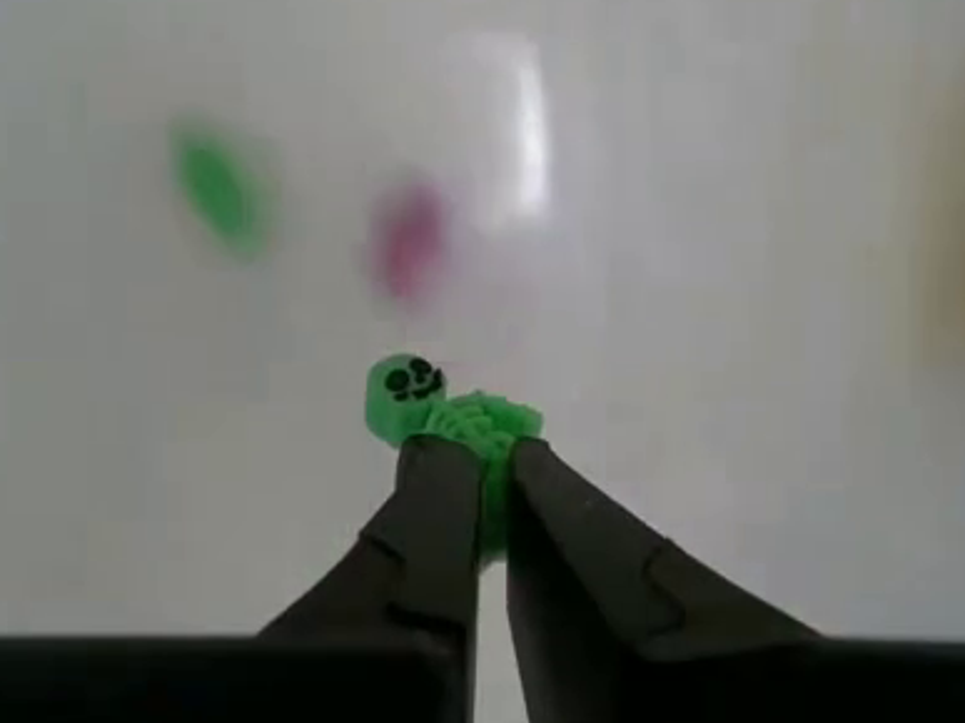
Prompt: In this image, is the purple trinket at pixel 407,238 narrower than 0.9 centimetres? Write 1 for yes and 0 for no.
Response: 0

Prompt: Roughly how long would you say the purple trinket at pixel 407,238 is?
Response: about 3.6 centimetres

Prompt: Any idea how far the purple trinket at pixel 407,238 is from the loose green trinket at pixel 215,185?
Response: about 5.8 centimetres

